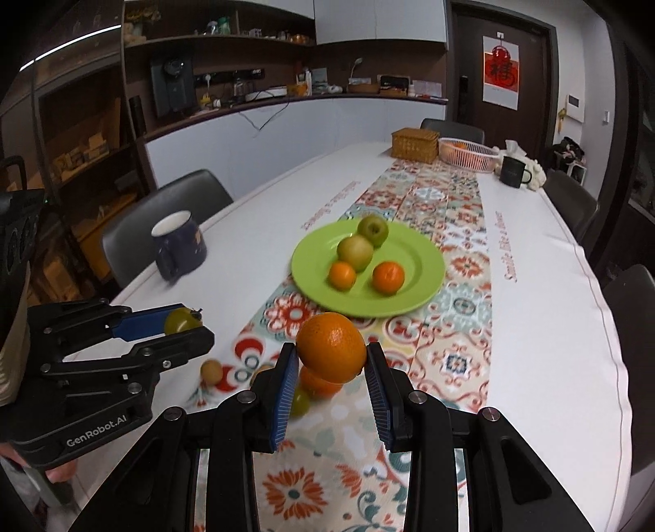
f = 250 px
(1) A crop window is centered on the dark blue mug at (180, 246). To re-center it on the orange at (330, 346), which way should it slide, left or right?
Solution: Right.
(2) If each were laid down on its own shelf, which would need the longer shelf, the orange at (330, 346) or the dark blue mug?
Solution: The dark blue mug.
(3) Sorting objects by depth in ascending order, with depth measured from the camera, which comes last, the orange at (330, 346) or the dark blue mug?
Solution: The dark blue mug.
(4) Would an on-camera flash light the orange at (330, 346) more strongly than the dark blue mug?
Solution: Yes.
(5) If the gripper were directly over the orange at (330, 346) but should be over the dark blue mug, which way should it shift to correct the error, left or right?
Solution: Left.
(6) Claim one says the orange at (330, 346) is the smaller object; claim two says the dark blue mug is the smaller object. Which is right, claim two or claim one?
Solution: Claim one.
